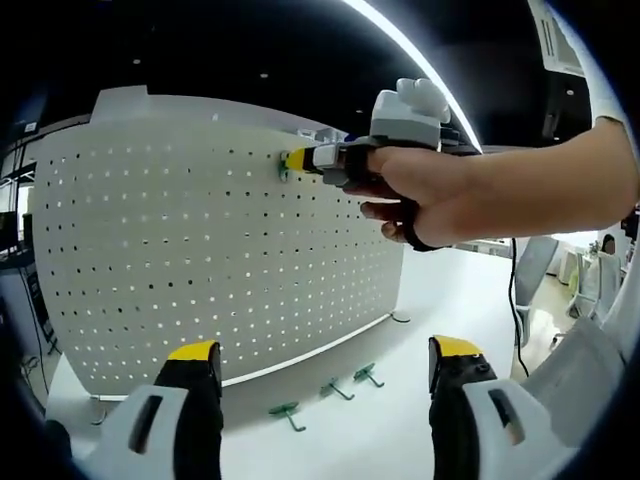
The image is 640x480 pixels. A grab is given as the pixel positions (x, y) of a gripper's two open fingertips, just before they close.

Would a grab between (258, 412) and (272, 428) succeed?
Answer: No

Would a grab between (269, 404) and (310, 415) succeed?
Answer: No

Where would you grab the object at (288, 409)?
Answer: [[280, 402], [291, 419]]

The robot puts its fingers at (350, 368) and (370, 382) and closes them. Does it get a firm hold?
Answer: Yes

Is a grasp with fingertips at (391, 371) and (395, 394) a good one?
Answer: No

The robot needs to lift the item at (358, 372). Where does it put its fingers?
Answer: [[363, 363], [364, 384]]

